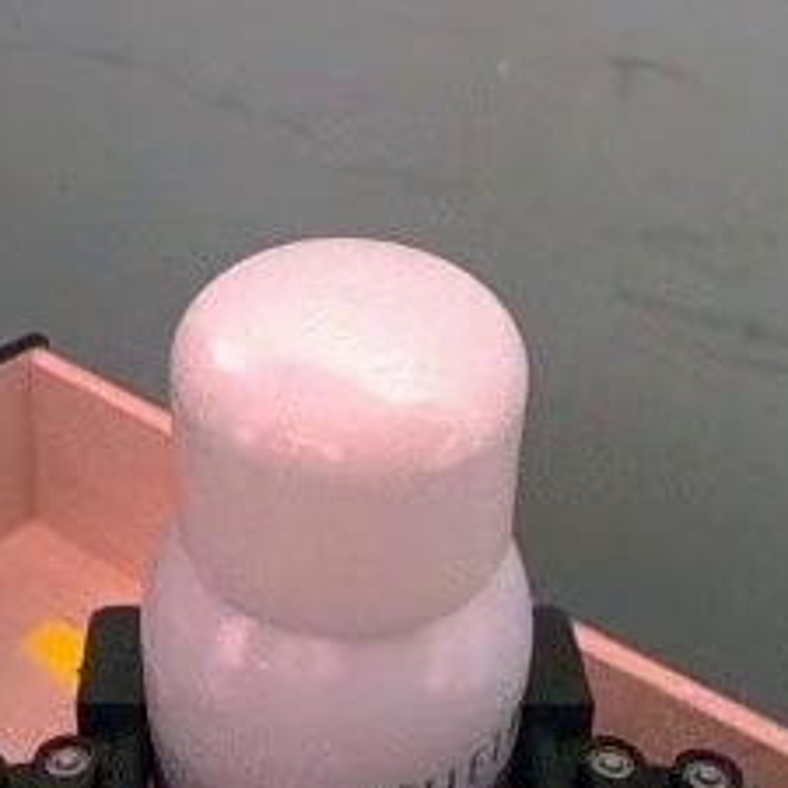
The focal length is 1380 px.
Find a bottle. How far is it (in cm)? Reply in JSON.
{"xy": [337, 593], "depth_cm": 12.6}
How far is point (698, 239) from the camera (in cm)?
33.3
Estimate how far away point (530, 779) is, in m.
0.144
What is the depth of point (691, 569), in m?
0.367
